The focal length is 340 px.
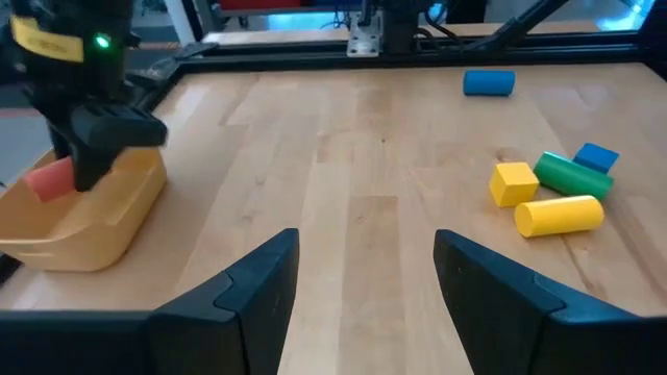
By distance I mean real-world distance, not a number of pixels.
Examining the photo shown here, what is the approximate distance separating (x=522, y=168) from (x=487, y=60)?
28.2 cm

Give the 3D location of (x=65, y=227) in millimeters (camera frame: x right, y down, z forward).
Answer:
(-269, 36, 332)

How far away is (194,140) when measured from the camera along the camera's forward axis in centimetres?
43.2

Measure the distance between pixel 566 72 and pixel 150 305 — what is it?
0.601 meters

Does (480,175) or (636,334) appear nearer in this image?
(636,334)

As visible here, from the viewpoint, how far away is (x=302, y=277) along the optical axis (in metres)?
0.280

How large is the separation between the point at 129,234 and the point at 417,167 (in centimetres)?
29.1

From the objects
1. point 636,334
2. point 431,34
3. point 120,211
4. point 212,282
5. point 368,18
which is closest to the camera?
point 636,334

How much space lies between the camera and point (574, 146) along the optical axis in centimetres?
37.5

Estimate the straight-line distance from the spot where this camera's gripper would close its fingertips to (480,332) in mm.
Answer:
41

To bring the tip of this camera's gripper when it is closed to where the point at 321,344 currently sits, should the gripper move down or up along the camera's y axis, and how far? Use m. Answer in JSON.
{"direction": "down", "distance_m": 0.090}

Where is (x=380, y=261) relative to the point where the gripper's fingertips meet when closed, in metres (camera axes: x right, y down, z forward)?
(0.028, 0.041, 0.176)

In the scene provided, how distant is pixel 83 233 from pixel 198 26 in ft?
7.971

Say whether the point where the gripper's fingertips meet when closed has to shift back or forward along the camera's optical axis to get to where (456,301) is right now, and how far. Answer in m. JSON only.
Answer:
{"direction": "back", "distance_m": 0.019}

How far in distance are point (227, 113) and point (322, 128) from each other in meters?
0.145

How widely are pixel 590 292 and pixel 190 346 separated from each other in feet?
0.996

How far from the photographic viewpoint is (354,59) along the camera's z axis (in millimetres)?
534

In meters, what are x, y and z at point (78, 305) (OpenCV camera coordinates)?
(-0.211, 0.094, 0.274)

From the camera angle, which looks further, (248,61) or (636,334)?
(248,61)

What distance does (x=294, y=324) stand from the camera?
0.826ft

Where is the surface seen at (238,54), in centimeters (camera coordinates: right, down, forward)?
(-17.3, -24.1, 59.4)

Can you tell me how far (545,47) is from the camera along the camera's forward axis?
51.9 centimetres

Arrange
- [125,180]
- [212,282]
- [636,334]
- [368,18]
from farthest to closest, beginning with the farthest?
[368,18] → [125,180] → [212,282] → [636,334]

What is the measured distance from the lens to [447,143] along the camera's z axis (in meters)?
0.393

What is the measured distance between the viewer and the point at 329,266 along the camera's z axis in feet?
0.939

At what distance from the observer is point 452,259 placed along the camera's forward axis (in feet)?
0.303
